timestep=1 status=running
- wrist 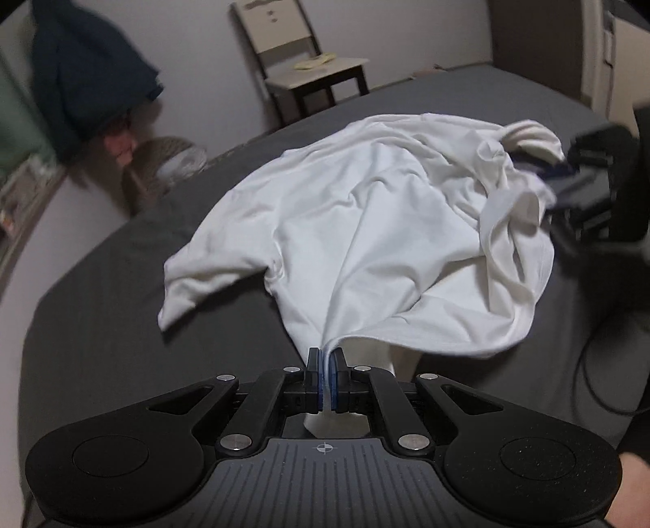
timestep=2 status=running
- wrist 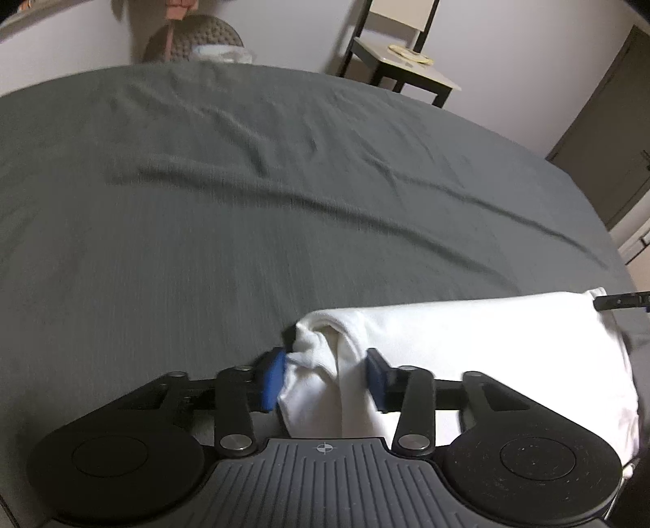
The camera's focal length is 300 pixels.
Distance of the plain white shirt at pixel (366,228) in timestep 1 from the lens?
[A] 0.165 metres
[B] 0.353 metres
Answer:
B
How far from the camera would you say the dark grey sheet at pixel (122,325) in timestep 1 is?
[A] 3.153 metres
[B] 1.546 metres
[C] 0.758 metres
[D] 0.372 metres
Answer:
D
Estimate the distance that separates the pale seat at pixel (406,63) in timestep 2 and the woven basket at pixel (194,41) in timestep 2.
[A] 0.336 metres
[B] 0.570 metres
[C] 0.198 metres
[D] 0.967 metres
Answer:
D
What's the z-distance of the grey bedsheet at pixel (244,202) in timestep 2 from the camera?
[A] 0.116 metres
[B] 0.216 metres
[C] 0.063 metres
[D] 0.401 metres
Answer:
B
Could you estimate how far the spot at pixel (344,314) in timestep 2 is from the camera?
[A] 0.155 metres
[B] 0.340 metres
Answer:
A
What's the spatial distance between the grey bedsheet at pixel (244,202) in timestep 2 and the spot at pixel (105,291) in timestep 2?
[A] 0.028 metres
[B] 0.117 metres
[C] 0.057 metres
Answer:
B
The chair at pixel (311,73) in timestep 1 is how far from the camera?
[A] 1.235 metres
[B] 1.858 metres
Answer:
A
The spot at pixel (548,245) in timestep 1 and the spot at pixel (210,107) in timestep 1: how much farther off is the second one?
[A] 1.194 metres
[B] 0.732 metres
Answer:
A
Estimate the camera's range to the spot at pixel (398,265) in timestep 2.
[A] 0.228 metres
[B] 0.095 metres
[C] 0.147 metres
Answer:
A
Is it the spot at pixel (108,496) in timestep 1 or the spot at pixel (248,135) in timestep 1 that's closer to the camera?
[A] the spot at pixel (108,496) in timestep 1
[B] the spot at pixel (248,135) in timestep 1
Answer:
A
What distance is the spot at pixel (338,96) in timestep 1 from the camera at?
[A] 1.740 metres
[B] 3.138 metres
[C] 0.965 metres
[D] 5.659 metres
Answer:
A
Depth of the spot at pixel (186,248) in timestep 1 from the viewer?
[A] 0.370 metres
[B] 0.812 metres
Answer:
A
